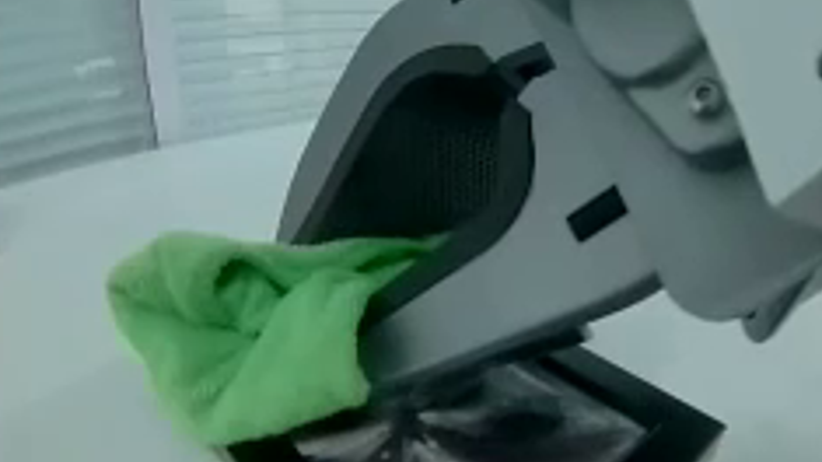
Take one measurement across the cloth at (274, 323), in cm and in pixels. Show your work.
True size ≈ 5.1 cm
Edge pixels: (273, 440), (276, 244)
Size in the image = sqrt((276 - 273)^2 + (440 - 244)^2) = 196 px
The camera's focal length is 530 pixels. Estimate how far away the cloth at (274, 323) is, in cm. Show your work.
Depth = focal length * true size / size in the image = 530 * 5.1 / 196 = 13.8 cm
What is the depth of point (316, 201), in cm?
14.4
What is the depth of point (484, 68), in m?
0.122
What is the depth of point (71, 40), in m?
0.384
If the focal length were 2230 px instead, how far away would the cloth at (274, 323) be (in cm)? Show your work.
Depth = focal length * true size / size in the image = 2230 * 5.1 / 196 = 58.0 cm
